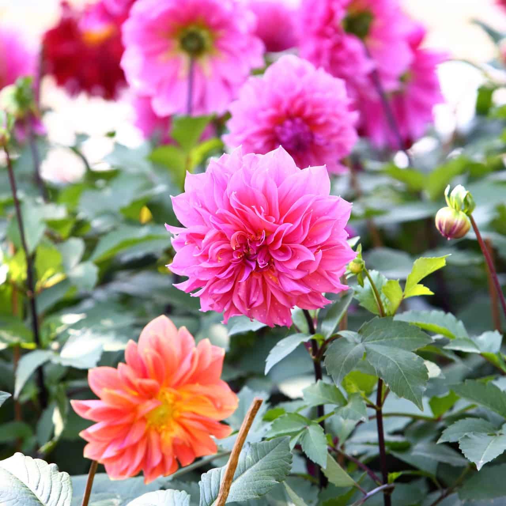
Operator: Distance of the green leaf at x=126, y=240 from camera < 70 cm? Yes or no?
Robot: no
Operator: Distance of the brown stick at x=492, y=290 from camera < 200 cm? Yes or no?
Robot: yes
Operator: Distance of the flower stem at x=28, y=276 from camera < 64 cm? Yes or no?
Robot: no
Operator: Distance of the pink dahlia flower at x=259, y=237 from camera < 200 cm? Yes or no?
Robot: yes
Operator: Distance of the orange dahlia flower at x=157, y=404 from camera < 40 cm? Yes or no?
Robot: no
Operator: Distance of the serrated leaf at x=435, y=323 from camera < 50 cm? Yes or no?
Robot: no
